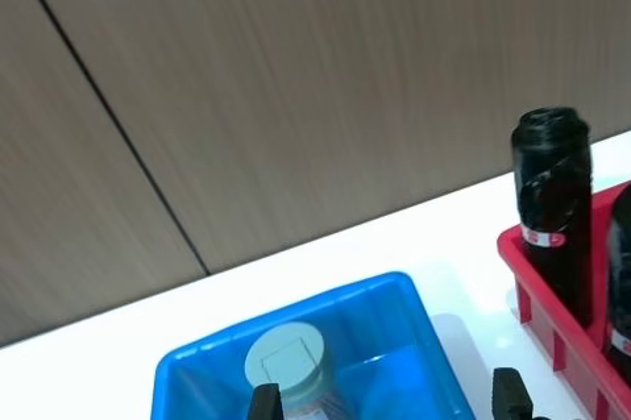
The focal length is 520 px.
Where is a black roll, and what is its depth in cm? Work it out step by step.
Pixel: (552, 161)
Opposite edges: (520, 220), (590, 215)
Span in the image = √((590 − 520)² + (220 − 215)²) = 70 px
Physical span ≈ 3.9 cm
Depth = focal length × physical span / span in the image = 520 × 3.9 / 70 = 29.0 cm
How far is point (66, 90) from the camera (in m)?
0.400
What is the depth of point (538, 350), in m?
0.361
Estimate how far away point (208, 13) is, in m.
0.393
